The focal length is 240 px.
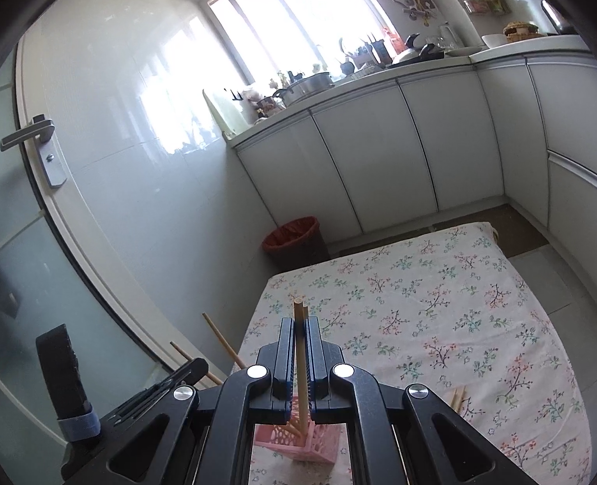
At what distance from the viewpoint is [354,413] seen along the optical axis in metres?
0.057

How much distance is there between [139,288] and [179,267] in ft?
0.816

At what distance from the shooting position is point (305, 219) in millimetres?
1097

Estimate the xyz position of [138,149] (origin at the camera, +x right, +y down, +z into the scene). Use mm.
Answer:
(-477, -290, 564)

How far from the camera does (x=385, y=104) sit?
82.3 cm

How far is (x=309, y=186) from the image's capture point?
108.6 cm

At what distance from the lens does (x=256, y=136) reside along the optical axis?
100.7 cm

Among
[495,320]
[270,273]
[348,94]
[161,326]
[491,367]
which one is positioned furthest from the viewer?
[270,273]

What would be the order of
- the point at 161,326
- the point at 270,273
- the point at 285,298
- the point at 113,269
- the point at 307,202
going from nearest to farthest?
the point at 113,269
the point at 161,326
the point at 285,298
the point at 270,273
the point at 307,202

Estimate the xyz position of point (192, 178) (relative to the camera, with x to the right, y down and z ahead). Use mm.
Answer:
(-370, -230, 766)

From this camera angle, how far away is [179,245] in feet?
2.122

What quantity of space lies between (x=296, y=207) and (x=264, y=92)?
901 millimetres

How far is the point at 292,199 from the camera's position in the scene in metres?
1.138

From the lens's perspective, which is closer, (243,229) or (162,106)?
(162,106)

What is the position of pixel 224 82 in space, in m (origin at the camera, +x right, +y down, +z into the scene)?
(-0.435, -0.965, 1.153)

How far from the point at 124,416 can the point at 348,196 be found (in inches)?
42.72

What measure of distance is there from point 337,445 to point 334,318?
25.5cm

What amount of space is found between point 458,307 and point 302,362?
0.354 m

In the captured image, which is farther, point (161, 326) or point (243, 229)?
point (243, 229)

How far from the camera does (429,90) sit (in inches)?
29.13

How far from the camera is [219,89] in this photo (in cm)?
106.1

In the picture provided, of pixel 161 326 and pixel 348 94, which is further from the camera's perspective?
pixel 348 94

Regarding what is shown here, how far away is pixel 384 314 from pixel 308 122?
2.757 ft
